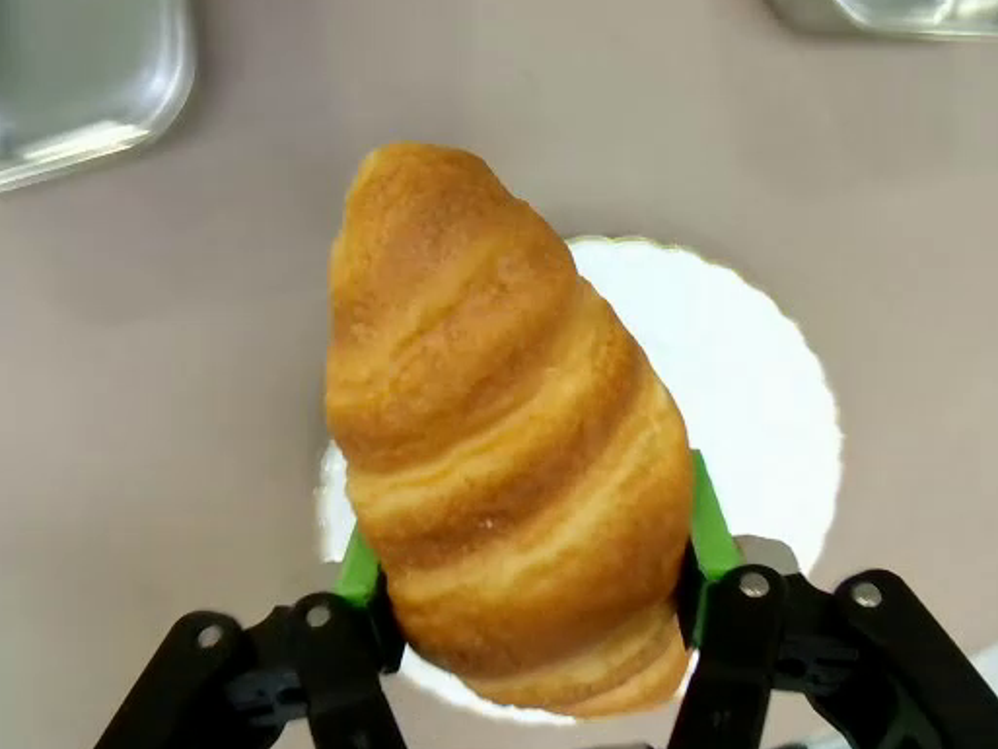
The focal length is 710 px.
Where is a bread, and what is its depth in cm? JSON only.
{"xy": [510, 430], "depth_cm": 10.1}
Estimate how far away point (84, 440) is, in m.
0.261
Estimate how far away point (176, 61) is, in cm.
23.4
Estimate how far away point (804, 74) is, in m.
0.266
